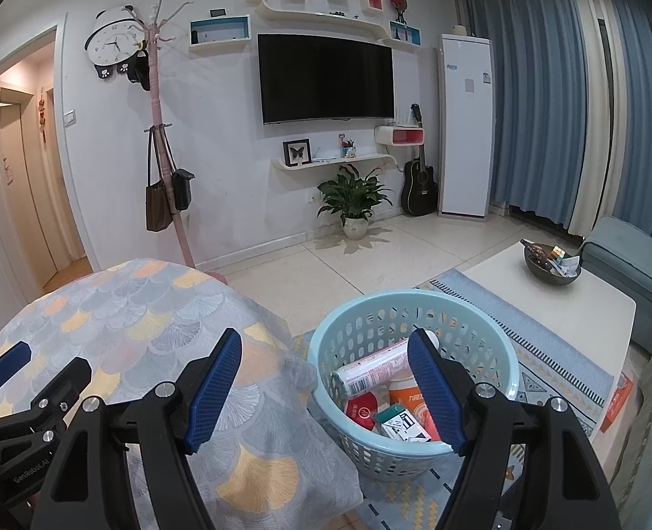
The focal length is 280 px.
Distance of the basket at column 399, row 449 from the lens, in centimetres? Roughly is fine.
21 centimetres.

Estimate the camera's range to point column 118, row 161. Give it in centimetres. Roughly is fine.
123 centimetres.

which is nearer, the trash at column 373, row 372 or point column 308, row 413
Point column 308, row 413.

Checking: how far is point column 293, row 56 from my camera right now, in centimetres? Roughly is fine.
143 centimetres.

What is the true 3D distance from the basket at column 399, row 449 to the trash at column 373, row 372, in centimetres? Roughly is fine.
16 centimetres.

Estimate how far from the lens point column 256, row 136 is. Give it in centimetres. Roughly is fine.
162 centimetres.

